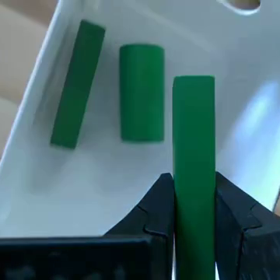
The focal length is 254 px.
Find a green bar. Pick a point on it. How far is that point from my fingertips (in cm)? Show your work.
Where the fingertips would meet: at (189, 184), depth ≈ 10.9 cm
Green bar: at (193, 148), depth ≈ 8.1 cm
Forward = object depth − fingertip depth = 8.1 − 10.9 = -2.8 cm
Right of the fingertips ≈ -0.2 cm
Down from the fingertips ≈ -1.6 cm
Straight-line distance = √(forward² + right² + down²) = √((-2.8)² + (-0.2)² + (-1.6)²) = 3.2 cm
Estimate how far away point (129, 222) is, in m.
0.066
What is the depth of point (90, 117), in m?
0.175
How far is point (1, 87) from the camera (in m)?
0.154
